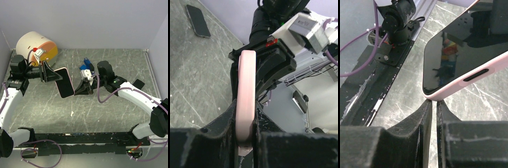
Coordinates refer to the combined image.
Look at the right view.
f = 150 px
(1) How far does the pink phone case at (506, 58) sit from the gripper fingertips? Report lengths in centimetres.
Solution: 8.0
